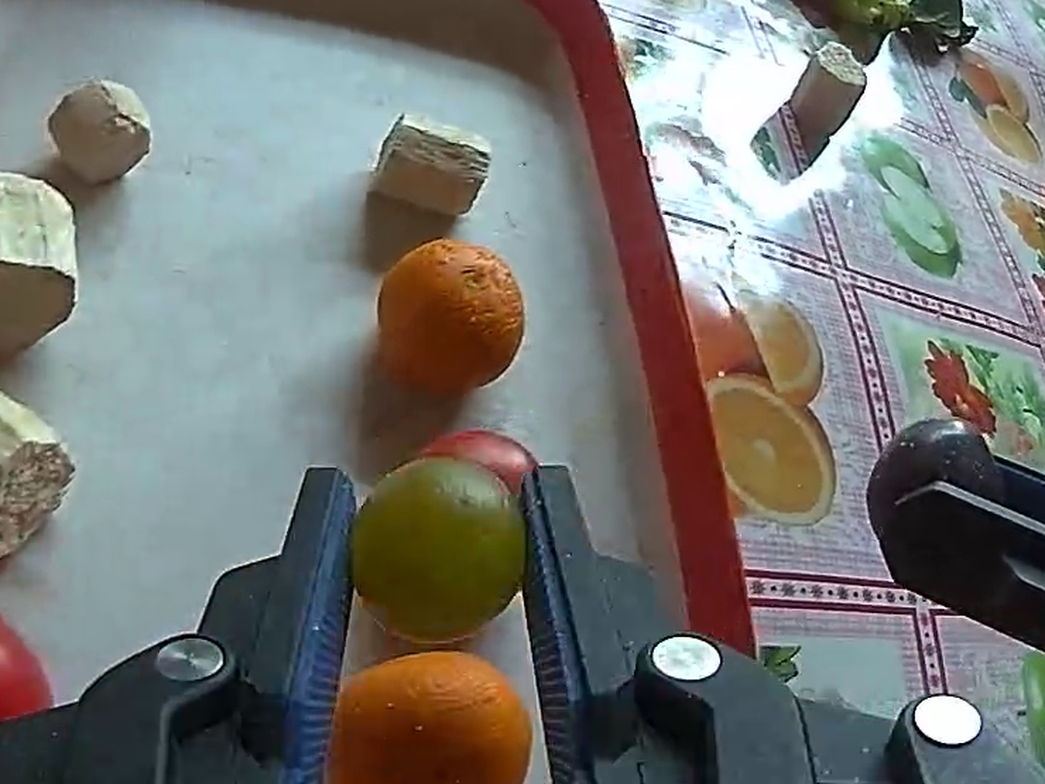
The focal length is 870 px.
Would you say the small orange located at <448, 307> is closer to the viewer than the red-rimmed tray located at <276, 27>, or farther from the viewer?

Closer.

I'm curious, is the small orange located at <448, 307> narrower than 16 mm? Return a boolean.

False

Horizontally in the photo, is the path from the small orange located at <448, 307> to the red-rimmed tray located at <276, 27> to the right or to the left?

Left.

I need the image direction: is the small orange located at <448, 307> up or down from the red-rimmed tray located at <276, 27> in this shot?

Down.

